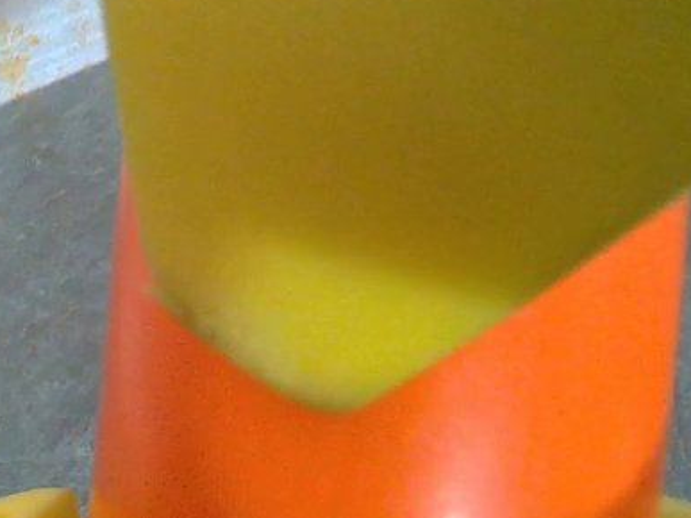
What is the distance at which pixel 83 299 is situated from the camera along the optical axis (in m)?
0.371

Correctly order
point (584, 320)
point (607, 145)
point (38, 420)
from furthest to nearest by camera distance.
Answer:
point (38, 420) > point (584, 320) > point (607, 145)

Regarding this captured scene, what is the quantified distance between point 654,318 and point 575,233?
2.5 centimetres

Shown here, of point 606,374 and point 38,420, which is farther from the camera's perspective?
point 38,420

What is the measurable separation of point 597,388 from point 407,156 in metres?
0.029

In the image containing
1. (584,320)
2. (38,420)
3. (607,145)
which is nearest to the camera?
(607,145)

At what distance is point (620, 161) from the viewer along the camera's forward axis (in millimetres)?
36

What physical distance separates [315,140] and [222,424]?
2.7 centimetres

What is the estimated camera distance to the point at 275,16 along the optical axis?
1.54 inches

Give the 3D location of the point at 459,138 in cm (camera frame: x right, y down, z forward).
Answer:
(0.6, -0.7, 3.9)

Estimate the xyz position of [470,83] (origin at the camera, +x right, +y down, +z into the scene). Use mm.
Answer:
(7, -9, 37)

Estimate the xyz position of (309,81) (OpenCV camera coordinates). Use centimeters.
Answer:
(-0.2, -1.0, 4.1)

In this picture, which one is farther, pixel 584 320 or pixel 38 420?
pixel 38 420

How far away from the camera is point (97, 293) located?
0.375 meters

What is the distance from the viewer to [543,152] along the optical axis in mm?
38

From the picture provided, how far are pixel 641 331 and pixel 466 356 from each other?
0.016 m

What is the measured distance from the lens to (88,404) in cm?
31.7

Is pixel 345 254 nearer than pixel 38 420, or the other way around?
pixel 345 254

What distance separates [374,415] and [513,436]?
0.011 m

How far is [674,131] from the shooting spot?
0.114 feet

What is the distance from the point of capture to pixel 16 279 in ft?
1.247

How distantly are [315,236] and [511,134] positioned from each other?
15mm

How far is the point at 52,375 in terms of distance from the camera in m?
0.329
